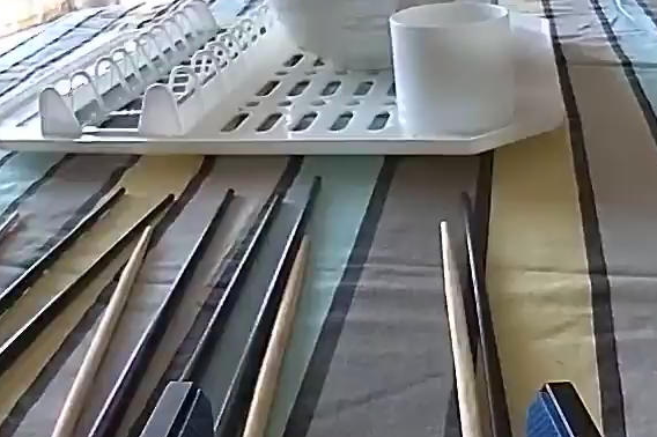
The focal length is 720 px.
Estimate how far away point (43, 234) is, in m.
0.344
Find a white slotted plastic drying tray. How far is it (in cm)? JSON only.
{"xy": [224, 100], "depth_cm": 47.1}
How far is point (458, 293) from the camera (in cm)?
27.9
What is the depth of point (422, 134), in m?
0.391
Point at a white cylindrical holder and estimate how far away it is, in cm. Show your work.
Location: (456, 79)
Edge pixels: (394, 73), (511, 63)
Size in pixels = sqrt((511 - 394)^2 + (73 - 63)^2) = 117 px
Physical size ≈ 6.4 cm
Depth = focal length * physical size / size in pixels = 720 * 6.4 / 117 = 39.4 cm
